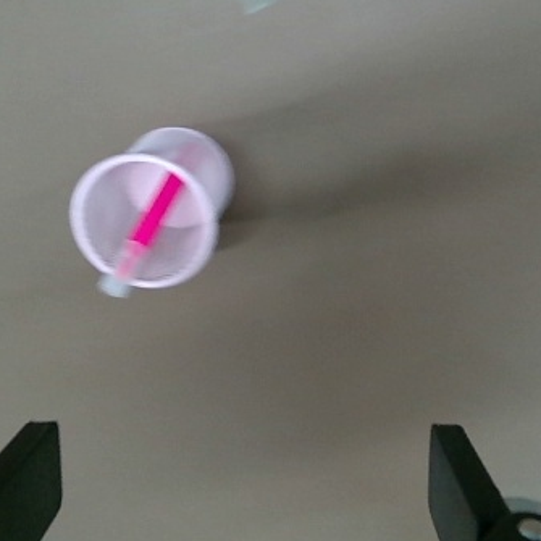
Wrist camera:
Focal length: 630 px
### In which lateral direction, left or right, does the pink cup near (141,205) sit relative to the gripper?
I'm going with left.

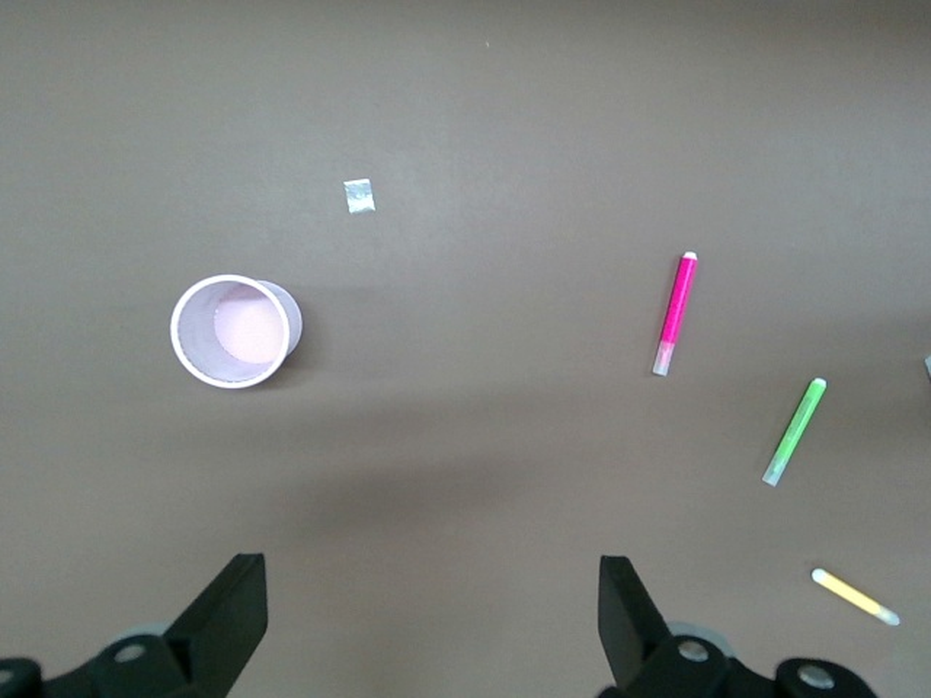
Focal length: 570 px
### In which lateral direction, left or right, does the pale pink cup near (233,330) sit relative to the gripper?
I'm going with left.

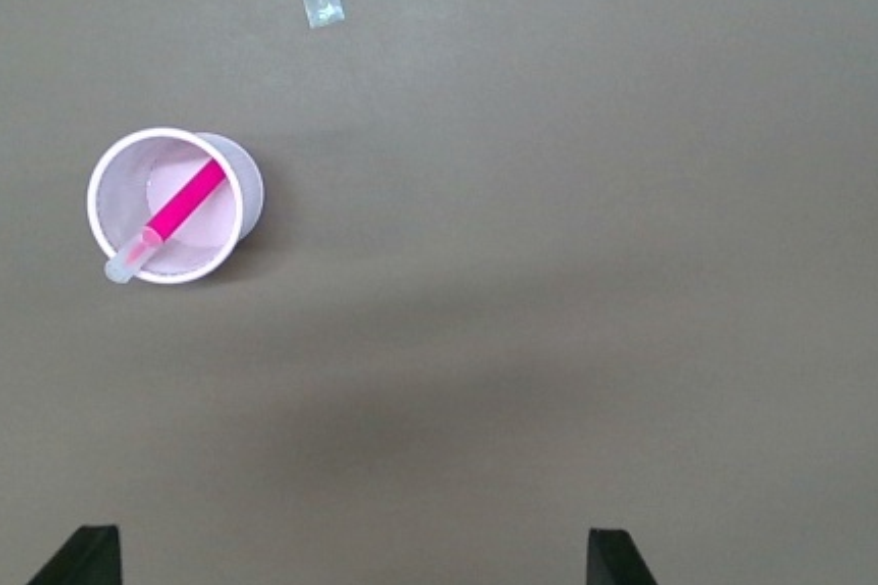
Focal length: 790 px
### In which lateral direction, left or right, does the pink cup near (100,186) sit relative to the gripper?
I'm going with left.

